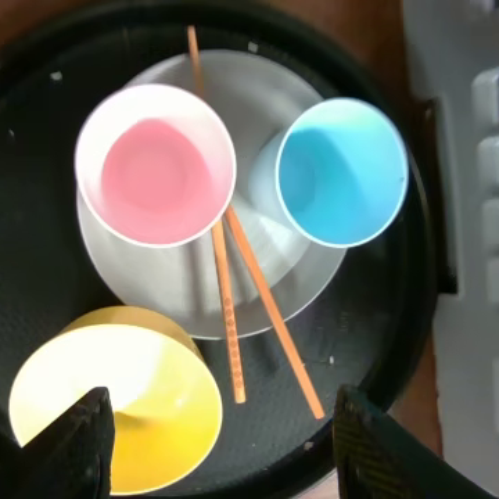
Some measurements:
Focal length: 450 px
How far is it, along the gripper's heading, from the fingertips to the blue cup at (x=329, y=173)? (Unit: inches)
Approximately 8.7 in.

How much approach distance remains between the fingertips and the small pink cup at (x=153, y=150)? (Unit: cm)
About 20.6 cm.

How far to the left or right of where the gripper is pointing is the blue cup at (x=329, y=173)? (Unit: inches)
Best guess: 2.7 in right.

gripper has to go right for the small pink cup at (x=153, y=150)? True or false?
False

